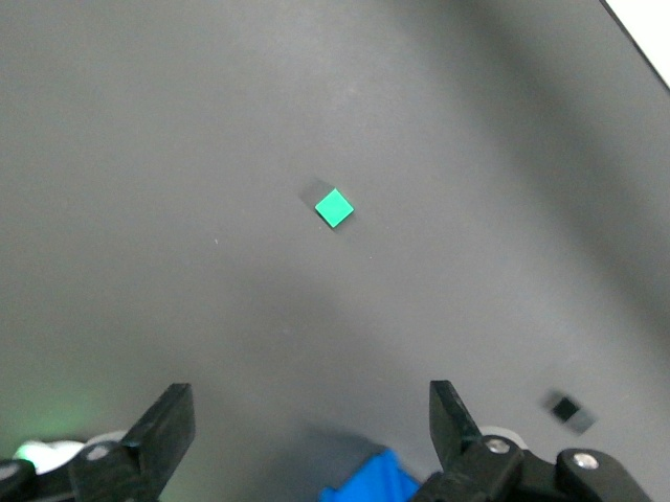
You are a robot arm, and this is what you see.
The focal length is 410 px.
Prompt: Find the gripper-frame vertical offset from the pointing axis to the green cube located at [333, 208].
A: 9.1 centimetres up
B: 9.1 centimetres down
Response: A: 9.1 centimetres up

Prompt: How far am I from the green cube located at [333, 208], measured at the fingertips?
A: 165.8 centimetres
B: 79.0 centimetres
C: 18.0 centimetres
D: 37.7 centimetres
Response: D: 37.7 centimetres

